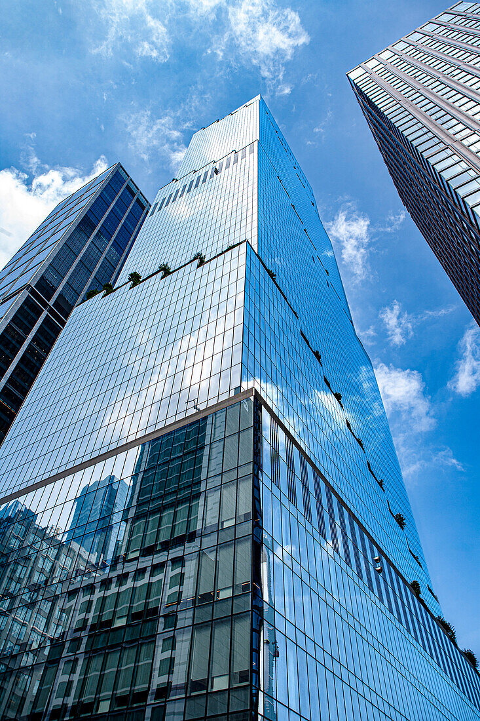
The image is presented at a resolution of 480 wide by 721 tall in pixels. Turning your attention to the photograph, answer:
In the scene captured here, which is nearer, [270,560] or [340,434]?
[270,560]

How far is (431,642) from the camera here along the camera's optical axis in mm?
56562

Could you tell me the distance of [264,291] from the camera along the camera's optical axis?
165ft

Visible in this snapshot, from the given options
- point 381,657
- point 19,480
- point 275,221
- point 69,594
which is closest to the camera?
point 69,594

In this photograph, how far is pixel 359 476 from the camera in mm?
61812

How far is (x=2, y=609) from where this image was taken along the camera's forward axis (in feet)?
109

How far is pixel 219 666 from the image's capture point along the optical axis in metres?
21.8

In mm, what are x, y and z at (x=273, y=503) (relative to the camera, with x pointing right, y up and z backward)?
(2221, -9470, -29734)

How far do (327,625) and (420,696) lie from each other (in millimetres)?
24980

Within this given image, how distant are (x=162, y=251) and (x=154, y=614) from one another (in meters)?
61.9

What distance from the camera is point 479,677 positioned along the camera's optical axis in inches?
2793

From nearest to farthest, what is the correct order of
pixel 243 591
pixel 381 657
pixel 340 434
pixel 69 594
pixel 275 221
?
pixel 243 591 → pixel 69 594 → pixel 381 657 → pixel 340 434 → pixel 275 221

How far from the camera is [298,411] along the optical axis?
1756 inches

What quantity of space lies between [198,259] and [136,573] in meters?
41.6

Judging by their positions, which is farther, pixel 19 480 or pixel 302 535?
pixel 19 480

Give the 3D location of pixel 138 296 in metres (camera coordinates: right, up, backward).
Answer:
(-14.44, 9.08, -63.62)

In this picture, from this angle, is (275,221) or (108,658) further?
(275,221)

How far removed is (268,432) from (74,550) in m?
17.1

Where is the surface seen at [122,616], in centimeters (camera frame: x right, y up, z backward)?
(-711, -1552, -2714)

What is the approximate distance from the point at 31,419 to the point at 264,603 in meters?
43.5

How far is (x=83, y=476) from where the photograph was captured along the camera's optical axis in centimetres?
4006

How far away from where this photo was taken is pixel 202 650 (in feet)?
74.7

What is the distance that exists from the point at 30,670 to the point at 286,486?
20.4 m
